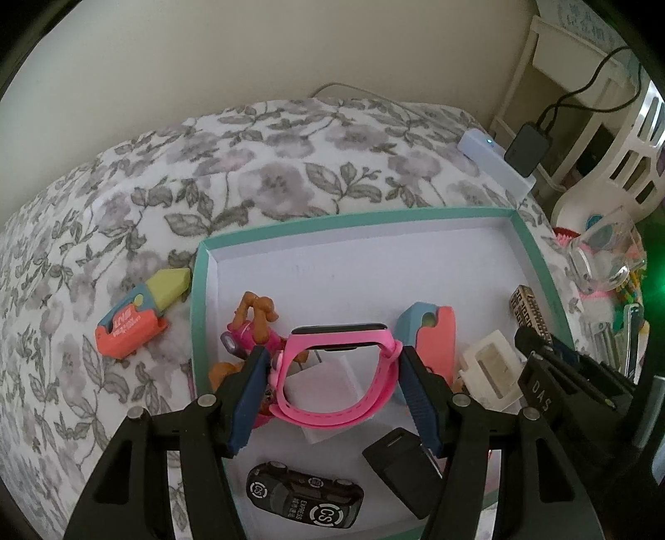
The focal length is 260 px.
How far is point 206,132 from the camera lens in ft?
0.92

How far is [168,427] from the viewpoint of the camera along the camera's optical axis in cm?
6.3

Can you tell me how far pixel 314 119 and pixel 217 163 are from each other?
0.467ft

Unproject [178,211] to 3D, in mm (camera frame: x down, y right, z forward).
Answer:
(-76, -157, 222)

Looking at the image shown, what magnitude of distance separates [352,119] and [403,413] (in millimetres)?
346

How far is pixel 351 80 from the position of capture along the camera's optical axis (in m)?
0.33

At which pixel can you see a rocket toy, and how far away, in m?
(139, 316), 0.155 m

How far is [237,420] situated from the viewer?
0.07 m

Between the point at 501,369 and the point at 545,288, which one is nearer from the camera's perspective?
the point at 501,369

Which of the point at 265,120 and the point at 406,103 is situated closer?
the point at 265,120

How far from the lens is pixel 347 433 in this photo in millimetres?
150

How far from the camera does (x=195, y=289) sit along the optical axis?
0.518ft

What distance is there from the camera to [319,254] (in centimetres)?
20.3

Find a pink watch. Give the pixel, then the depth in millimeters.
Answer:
(339, 374), 140 millimeters

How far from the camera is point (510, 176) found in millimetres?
248

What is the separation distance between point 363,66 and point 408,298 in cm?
38.8

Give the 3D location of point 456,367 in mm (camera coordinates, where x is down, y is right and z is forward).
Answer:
(59, 90, 160)

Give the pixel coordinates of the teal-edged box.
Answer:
[358, 222]

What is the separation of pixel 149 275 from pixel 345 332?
19.4 cm

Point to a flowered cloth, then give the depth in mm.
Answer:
(125, 187), 239 mm

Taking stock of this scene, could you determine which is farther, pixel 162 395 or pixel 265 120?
pixel 265 120
